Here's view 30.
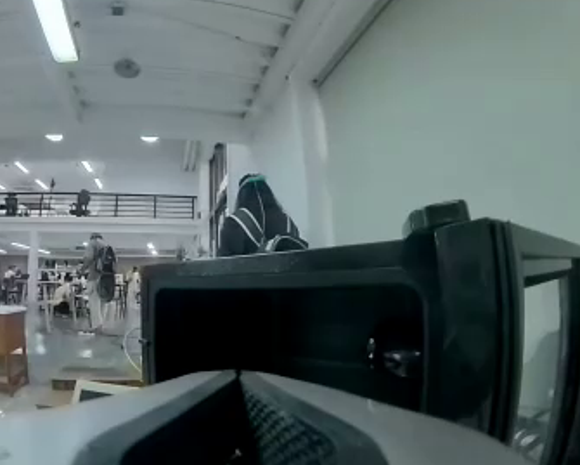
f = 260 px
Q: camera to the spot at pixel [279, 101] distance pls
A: 2.24 metres
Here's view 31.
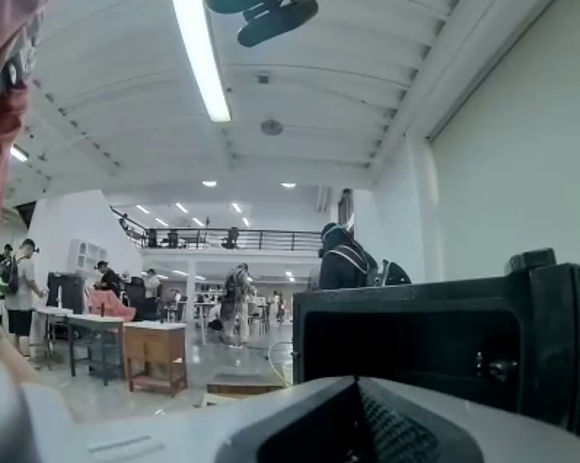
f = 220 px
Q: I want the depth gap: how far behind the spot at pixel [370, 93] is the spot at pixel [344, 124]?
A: 0.43 metres
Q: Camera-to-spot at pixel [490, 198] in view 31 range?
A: 1.02 metres
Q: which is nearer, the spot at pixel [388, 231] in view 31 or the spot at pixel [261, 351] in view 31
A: The spot at pixel [388, 231] in view 31
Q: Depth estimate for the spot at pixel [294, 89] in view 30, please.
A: 1.97 metres
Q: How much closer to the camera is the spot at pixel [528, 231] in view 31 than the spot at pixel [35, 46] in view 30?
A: 0.49 metres
